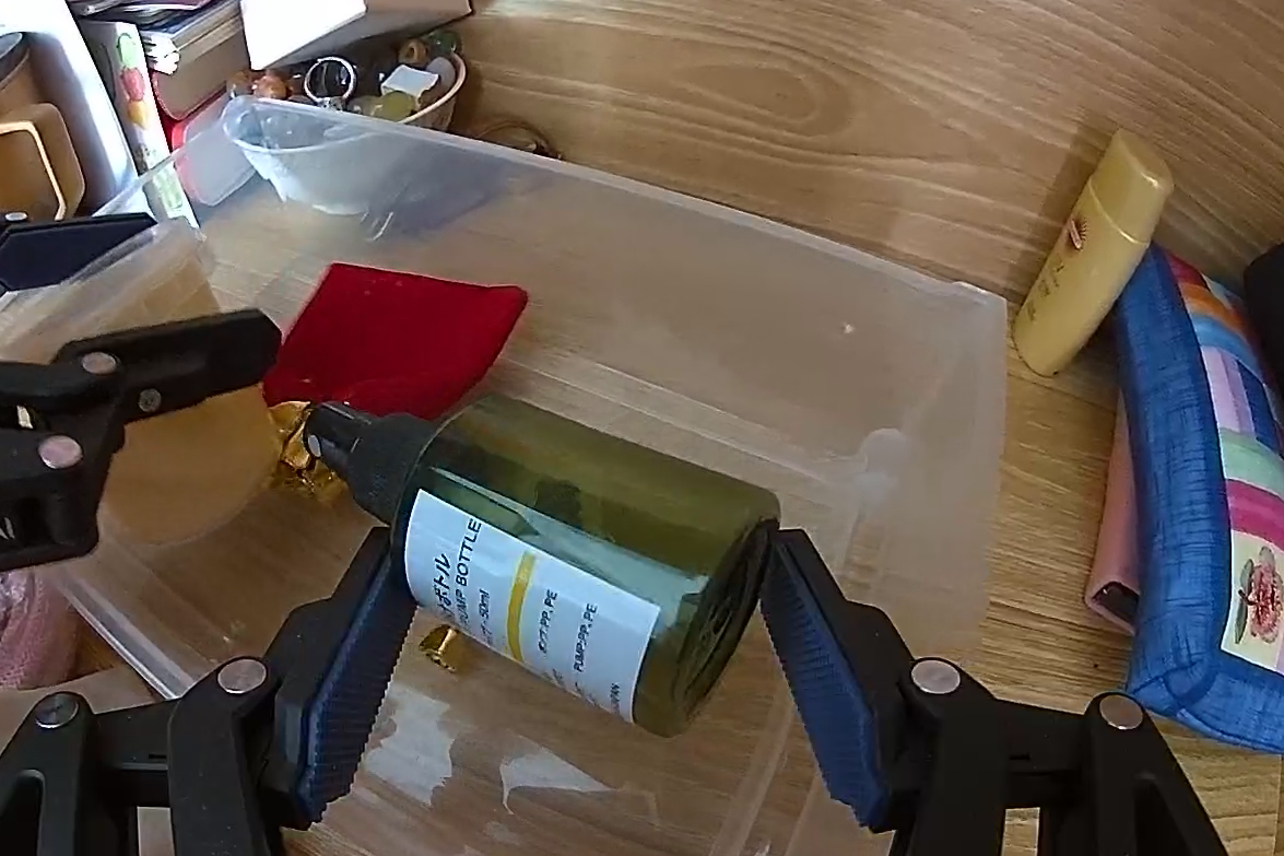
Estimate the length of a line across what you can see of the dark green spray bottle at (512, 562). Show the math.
True size: about 3.6 cm
Opposite edges: (483, 644), (565, 419)
Size in pixels = sqrt((565 - 483)^2 + (644 - 419)^2) = 239 px
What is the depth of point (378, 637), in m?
0.09
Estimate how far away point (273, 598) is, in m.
0.17
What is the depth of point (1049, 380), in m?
0.23
